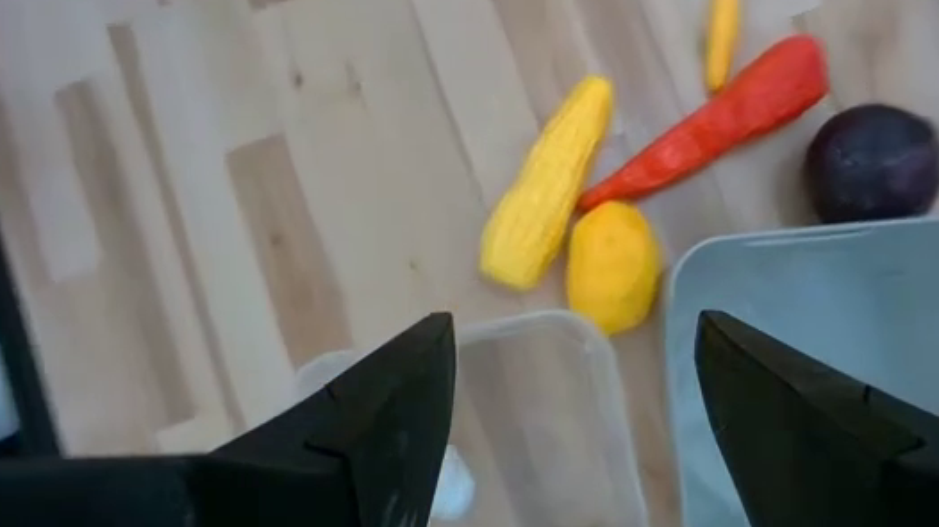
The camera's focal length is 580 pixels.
**When the dark purple beet and the yellow corn cob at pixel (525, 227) are slid together sideways, which edge of the dark purple beet makes contact, left or right?
A. left B. right**
A. left

**Approaching the yellow corn cob to sweep it over to the dark purple beet: come at it from the left or right, in camera terms?
A. right B. left**
B. left

**Suppose the image were accidentally flipped left-to-right. On which side of centre would the red carrot-shaped toy then be, left or right?
A. left B. right**
A. left

**Does a leftward nudge carry the red carrot-shaped toy toward the centre or away from the centre of the image?
A. toward the centre B. away from the centre**
A. toward the centre

